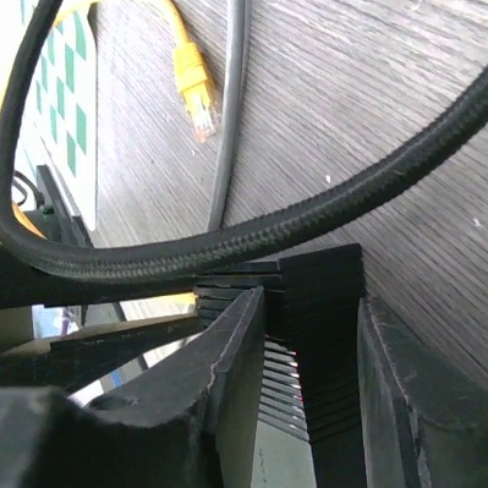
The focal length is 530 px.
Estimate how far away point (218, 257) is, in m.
0.096
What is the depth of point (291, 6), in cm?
16.7
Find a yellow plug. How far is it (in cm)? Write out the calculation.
Pixel: (195, 83)
Opposite edges: (179, 44), (214, 133)
Size in pixels = √((214 - 179)² + (133 - 44)²) = 96 px
Physical size ≈ 3.9 cm
Depth = focal length · physical size / size in pixels = 530 · 3.9 / 96 = 21.5 cm
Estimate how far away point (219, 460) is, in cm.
7.0
